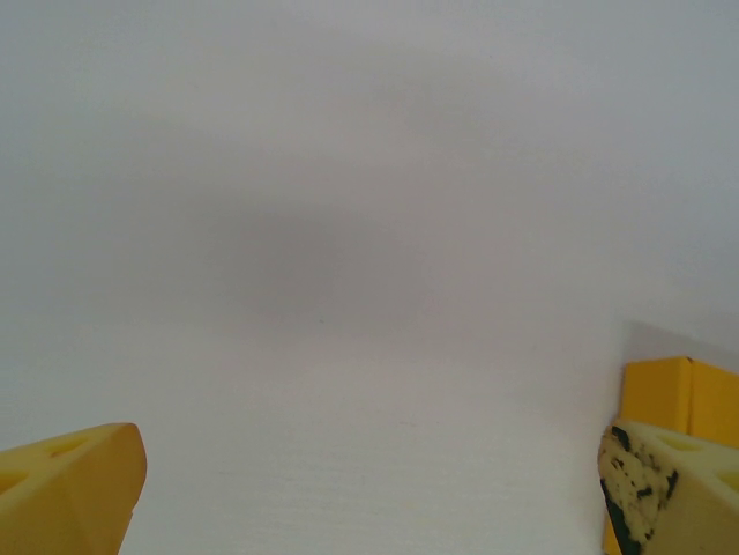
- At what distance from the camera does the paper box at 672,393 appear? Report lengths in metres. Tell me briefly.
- From the lens, the paper box at 672,393 is about 0.217 m away.
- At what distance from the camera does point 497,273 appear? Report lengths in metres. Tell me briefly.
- From the lens, point 497,273 is about 0.260 m away.
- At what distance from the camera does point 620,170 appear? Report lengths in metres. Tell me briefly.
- From the lens, point 620,170 is about 0.299 m away.
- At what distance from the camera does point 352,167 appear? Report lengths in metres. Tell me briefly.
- From the lens, point 352,167 is about 0.261 m away.
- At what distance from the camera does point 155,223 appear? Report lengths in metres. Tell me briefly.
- From the lens, point 155,223 is about 0.230 m away.
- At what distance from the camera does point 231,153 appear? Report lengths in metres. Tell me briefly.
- From the lens, point 231,153 is about 0.249 m away.
